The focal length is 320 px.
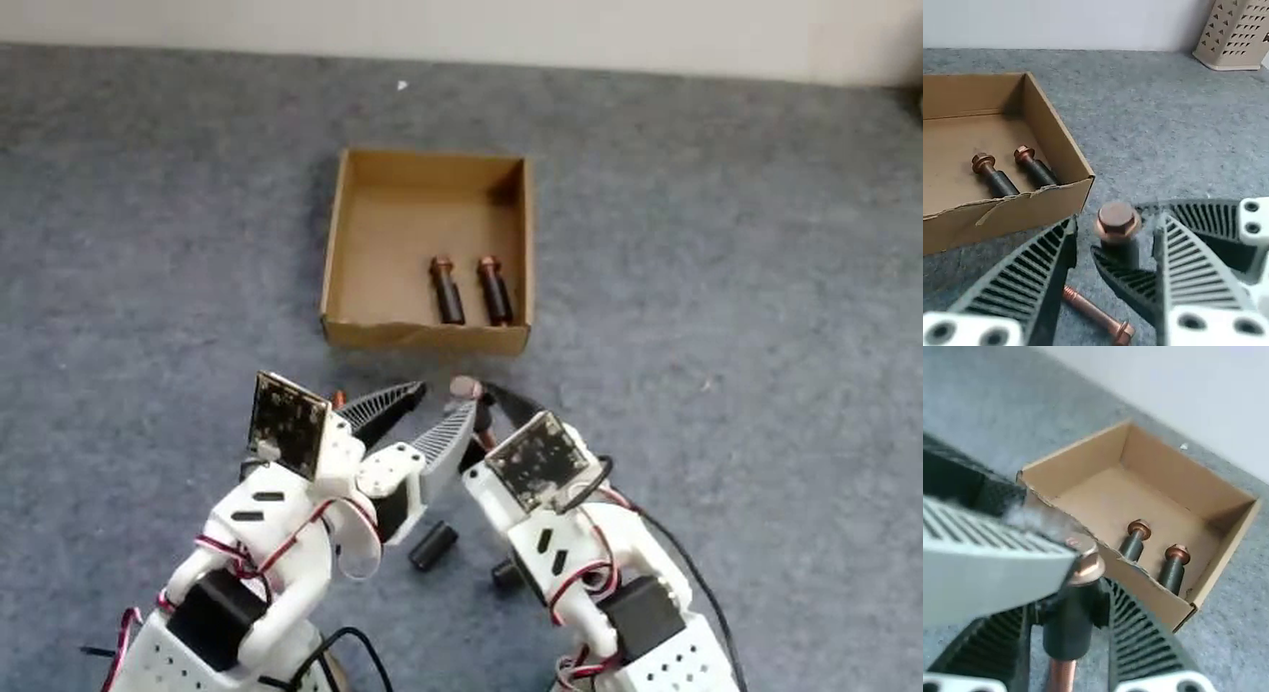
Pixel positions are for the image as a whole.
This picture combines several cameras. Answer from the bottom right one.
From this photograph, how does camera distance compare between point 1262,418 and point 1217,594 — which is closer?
point 1217,594

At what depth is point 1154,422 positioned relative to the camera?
0.478 meters

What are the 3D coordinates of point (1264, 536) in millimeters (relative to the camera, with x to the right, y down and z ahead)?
(179, 18, 350)

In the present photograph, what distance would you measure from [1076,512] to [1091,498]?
0.028 meters

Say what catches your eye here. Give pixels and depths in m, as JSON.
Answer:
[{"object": "short black sleeve", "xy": [1066, 631], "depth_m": 0.111}, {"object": "copper bolt", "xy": [1084, 567], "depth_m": 0.101}]

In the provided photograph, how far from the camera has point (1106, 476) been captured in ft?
1.133

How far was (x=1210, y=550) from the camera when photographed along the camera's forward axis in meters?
0.308

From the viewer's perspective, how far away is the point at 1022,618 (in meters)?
0.096

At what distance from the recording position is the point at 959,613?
0.060m

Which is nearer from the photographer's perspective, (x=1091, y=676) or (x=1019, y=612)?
(x=1019, y=612)

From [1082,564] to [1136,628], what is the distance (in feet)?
0.080

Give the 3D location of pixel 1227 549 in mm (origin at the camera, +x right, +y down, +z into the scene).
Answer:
(95, 22, 238)

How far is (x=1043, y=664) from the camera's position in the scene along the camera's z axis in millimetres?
197

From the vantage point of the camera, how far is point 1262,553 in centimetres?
32.9

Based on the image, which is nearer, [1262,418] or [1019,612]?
[1019,612]

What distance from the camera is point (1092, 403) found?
1.539 feet

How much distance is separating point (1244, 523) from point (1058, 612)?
0.208 meters
